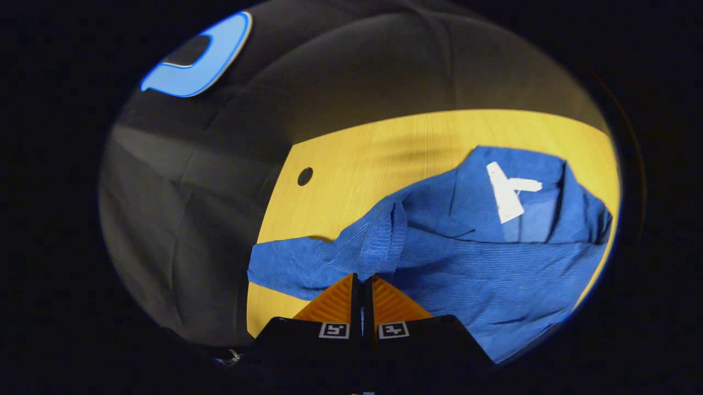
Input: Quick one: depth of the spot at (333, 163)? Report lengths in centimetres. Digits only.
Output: 38.0
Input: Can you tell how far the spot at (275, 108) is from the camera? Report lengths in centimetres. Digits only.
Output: 32.6
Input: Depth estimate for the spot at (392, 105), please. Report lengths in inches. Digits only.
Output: 11.7
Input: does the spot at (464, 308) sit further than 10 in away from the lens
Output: No.
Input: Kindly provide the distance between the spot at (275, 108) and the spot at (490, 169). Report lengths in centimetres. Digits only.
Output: 43.7
